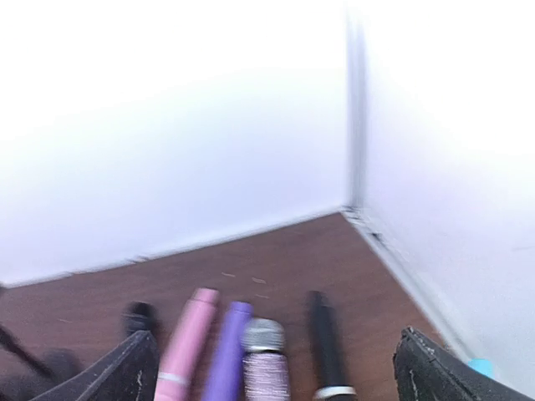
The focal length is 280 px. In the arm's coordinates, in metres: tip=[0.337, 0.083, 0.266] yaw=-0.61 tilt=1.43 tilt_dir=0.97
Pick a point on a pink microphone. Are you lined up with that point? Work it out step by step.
Pink microphone: at (179, 359)
Where the gripper would land if lowered straight down: below the picture
Error right in the picture ≈ -0.140 m
Error up in the picture ≈ 0.106 m
Picture right, in the arm's axes = (cos(yaw), sin(yaw)) = (cos(-0.61), sin(-0.61)) = (0.820, -0.573)
Picture up, in the arm's axes = (-sin(yaw), cos(yaw)) = (0.573, 0.820)
Move = error right × picture right + error up × picture up = -0.140 × (0.820, -0.573) + 0.106 × (0.573, 0.820) = (-0.054, 0.167) m
Goal = tip + move = (0.337, 0.083) + (-0.054, 0.167) = (0.283, 0.250) m
Length of the move = √((-0.054)² + 0.167²) = 0.176 m
Lined up (within 0.02 m)? 0.176 ≥ 0.02, so no
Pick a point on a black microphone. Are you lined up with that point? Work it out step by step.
Black microphone: at (335, 388)
Where the gripper would land if lowered straight down: below the picture
Error right in the picture ≈ 0.052 m
Error up in the picture ≈ 0.062 m
Picture right, in the arm's axes = (cos(yaw), sin(yaw)) = (cos(-0.61), sin(-0.61)) = (0.820, -0.573)
Picture up, in the arm's axes = (-sin(yaw), cos(yaw)) = (0.573, 0.820)
Move = error right × picture right + error up × picture up = 0.052 × (0.820, -0.573) + 0.062 × (0.573, 0.820) = (0.078, 0.021) m
Goal = tip + move = (0.337, 0.083) + (0.078, 0.021) = (0.415, 0.104) m
Length of the move = √(0.078² + 0.021²) = 0.081 m
Lined up (within 0.02 m)? 0.081 ≥ 0.02, so no
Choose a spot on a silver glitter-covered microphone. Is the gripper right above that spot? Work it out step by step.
Silver glitter-covered microphone: at (264, 361)
Where the gripper would land if lowered straight down: below the picture
Error right in the picture ≈ -0.028 m
Error up in the picture ≈ 0.103 m
Picture right, in the arm's axes = (cos(yaw), sin(yaw)) = (cos(-0.61), sin(-0.61)) = (0.820, -0.573)
Picture up, in the arm's axes = (-sin(yaw), cos(yaw)) = (0.573, 0.820)
Move = error right × picture right + error up × picture up = -0.028 × (0.820, -0.573) + 0.103 × (0.573, 0.820) = (0.036, 0.101) m
Goal = tip + move = (0.337, 0.083) + (0.036, 0.101) = (0.373, 0.184) m
Length of the move = √(0.036² + 0.101²) = 0.107 m
Lined up (within 0.02 m)? 0.107 ≥ 0.02, so no
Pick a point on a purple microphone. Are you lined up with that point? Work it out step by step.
Purple microphone: at (223, 383)
Where the gripper would land if lowered straight down: below the picture
Error right in the picture ≈ -0.077 m
Error up in the picture ≈ 0.075 m
Picture right, in the arm's axes = (cos(yaw), sin(yaw)) = (cos(-0.61), sin(-0.61)) = (0.820, -0.573)
Picture up, in the arm's axes = (-sin(yaw), cos(yaw)) = (0.573, 0.820)
Move = error right × picture right + error up × picture up = -0.077 × (0.820, -0.573) + 0.075 × (0.573, 0.820) = (-0.020, 0.106) m
Goal = tip + move = (0.337, 0.083) + (-0.020, 0.106) = (0.317, 0.189) m
Length of the move = √((-0.020)² + 0.106²) = 0.108 m
Lined up (within 0.02 m)? 0.108 ≥ 0.02, so no
